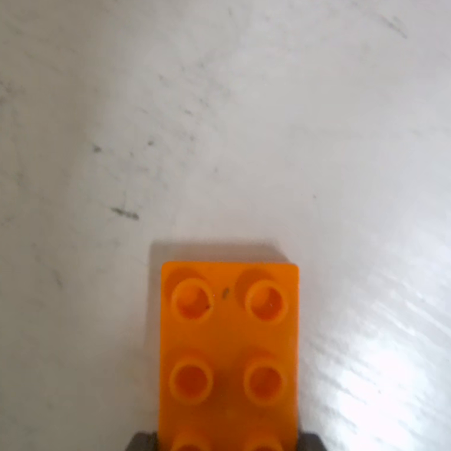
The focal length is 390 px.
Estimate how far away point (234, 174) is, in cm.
9.6
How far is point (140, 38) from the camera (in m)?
0.096
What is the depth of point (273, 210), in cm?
9.6
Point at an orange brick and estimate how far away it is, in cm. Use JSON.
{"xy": [230, 306], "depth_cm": 8.7}
